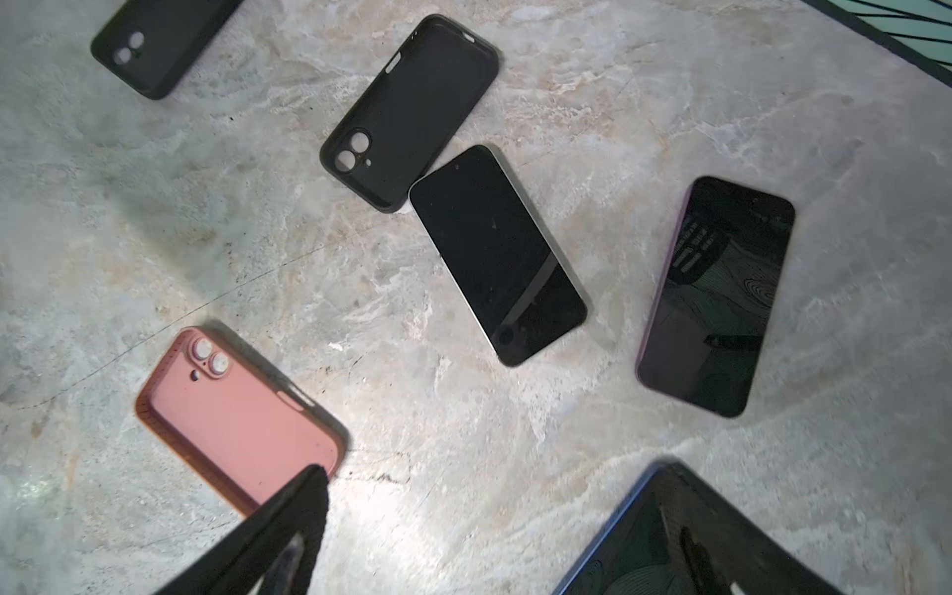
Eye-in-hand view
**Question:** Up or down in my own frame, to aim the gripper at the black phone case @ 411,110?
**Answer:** up

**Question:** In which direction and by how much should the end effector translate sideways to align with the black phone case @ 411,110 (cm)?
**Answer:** 5.8 centimeters left

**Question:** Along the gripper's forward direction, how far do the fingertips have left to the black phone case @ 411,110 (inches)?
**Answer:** 9.4 inches

